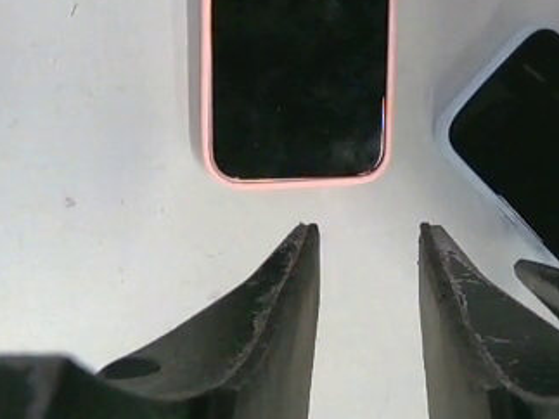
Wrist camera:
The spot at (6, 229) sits 27 centimeters from the camera.
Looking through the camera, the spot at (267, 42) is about 26 centimeters away.
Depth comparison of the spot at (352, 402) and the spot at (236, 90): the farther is the spot at (352, 402).
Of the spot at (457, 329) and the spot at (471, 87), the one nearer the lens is the spot at (457, 329).
